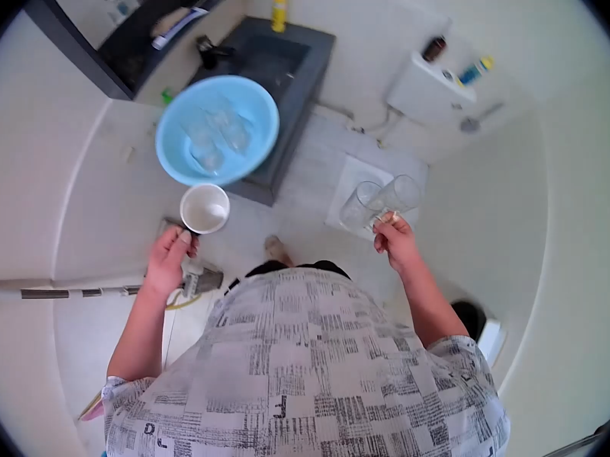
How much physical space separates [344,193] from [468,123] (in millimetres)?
988

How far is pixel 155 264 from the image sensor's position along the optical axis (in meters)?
0.317

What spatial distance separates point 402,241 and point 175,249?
428mm

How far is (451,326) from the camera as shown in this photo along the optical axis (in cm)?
37.7

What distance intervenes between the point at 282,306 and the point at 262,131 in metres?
0.522

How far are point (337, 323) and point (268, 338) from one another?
0.311 ft

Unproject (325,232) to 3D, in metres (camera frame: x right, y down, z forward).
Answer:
(0.143, 0.029, 1.608)

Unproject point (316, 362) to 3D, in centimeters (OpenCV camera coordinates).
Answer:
(1.3, 14.6, 22.6)

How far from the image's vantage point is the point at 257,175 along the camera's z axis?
84.7 cm

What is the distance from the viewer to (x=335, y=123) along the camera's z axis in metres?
1.585

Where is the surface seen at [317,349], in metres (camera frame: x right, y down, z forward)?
(0.014, 0.139, 0.245)

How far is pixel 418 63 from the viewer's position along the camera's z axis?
72.4 cm

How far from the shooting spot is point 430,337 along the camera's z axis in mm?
414

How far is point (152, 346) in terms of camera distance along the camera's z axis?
0.317 meters

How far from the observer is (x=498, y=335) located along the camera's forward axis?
59.8 cm

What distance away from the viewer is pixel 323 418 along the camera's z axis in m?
0.157
